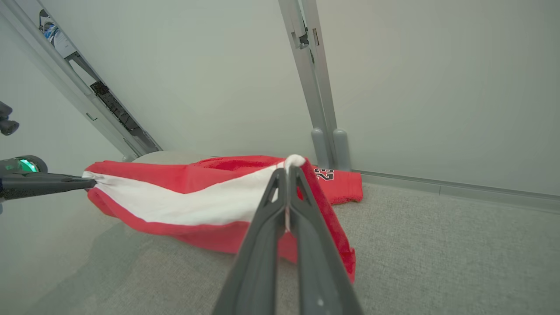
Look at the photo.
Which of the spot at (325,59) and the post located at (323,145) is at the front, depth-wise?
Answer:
spot at (325,59)
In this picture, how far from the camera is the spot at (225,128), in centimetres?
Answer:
84.9
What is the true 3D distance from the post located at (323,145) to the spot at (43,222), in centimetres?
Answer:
102.2
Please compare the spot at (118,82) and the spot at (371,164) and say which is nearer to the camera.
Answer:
spot at (371,164)
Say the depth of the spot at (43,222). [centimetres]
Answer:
73.6
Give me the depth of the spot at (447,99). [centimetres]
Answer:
42.6
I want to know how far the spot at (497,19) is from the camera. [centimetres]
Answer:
31.3
